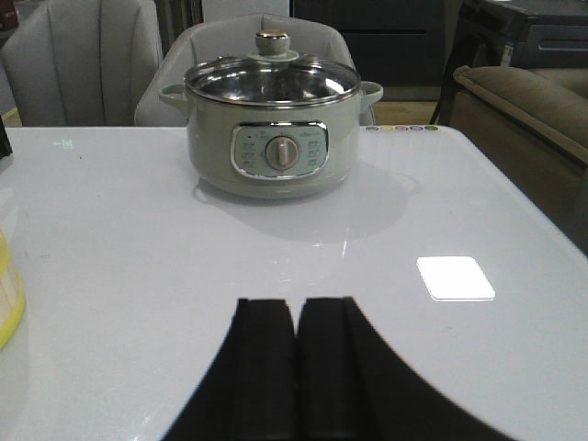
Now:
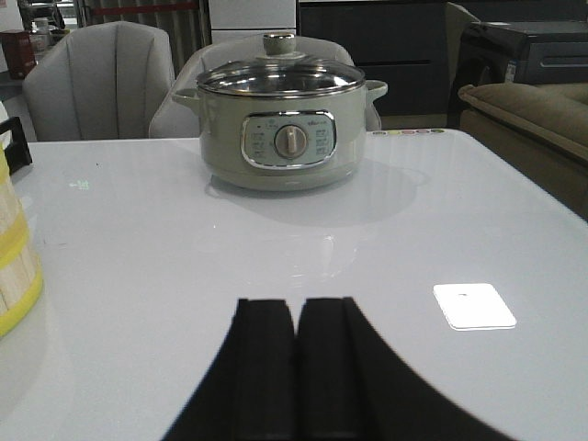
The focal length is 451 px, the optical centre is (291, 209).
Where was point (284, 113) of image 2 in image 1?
[276, 124]
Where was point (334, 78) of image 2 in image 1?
[329, 82]
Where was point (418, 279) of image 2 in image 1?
[406, 309]
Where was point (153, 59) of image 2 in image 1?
[140, 30]
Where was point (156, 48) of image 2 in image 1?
[143, 17]
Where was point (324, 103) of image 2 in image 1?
[318, 113]
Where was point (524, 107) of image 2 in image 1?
[519, 95]
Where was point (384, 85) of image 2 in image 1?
[379, 90]
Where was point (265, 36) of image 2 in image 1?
[258, 34]
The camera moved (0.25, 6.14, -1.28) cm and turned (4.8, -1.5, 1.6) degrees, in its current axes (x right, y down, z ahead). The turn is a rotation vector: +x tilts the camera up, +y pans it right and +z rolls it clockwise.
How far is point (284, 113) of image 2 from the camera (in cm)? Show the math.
Same point in image 1: (276, 124)
Lens distortion: small
With the camera's turn undone = (276, 124) rotated by (-4.8, 1.5, -1.6) degrees = (286, 163)
Disparity in y = 163 - 113 = 50 px
Pixels from centre = 163 - 209 = -46 px
Depth = (focal length * move down - pixels from centre * move ahead) / disparity = (451 * 6.14 - (-46) * (-1.28)) / 50 = (2769.14 - 58.88) / 50 = 2710.26 / 50 = 54.2 cm
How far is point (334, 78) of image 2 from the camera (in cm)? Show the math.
Same point in image 1: (329, 82)
Lens distortion: small
With the camera's turn undone = (329, 82) rotated by (-4.8, 1.5, -1.6) degrees = (337, 121)
Disparity in y = 121 - 78 = 43 px
Pixels from centre = 121 - 209 = -88 px
Depth = (focal length * move down - pixels from centre * move ahead) / disparity = (451 * 6.14 - (-88) * (-1.28)) / 43 = (2769.14 - 112.64) / 43 = 2656.5 / 43 = 61.8 cm
